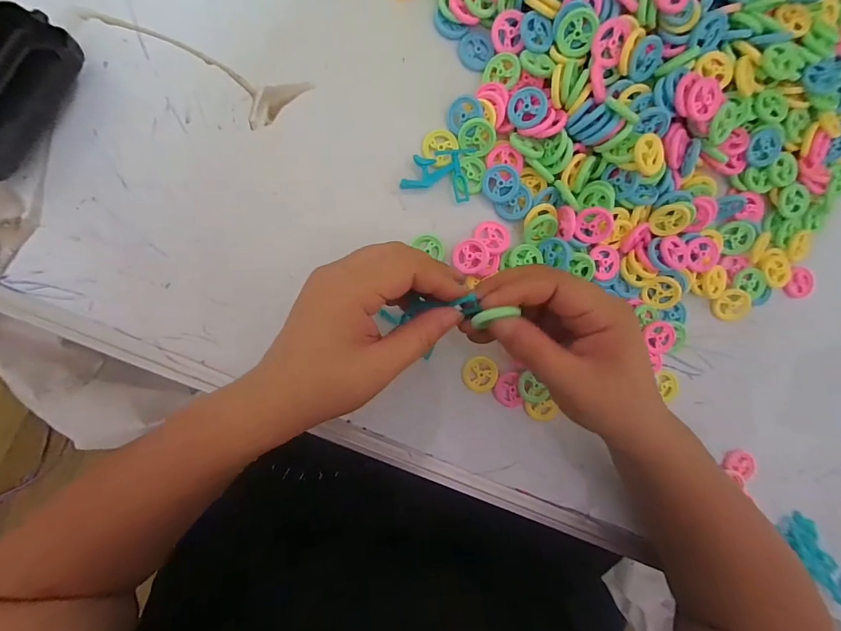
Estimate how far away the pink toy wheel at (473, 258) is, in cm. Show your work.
Opposite edges: (451, 257), (490, 257)
True size ≈ 3.2 cm
Size in pixels = 490 - 451 = 39 px
Focal length ≈ 380 px
Depth = focal length * true size / size in pixels = 380 * 3.2 / 39 = 31.2 cm
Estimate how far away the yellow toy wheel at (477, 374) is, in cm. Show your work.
Opposite edges: (461, 374), (499, 374)
True size ≈ 3.2 cm
Size in pixels = 499 - 461 = 38 px
Depth = focal length * true size / size in pixels = 380 * 3.2 / 38 = 32.0 cm
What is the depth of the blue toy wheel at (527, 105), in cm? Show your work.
Opposite edges: (527, 86), (527, 129)
True size ≈ 3.3 cm
Size in pixels = 129 - 86 = 43 px
Depth = focal length * true size / size in pixels = 380 * 3.3 / 43 = 29.2 cm
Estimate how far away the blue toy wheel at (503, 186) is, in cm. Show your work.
Opposite edges: (500, 164), (500, 203)
True size ≈ 3.2 cm
Size in pixels = 203 - 164 = 39 px
Depth = focal length * true size / size in pixels = 380 * 3.2 / 39 = 31.2 cm
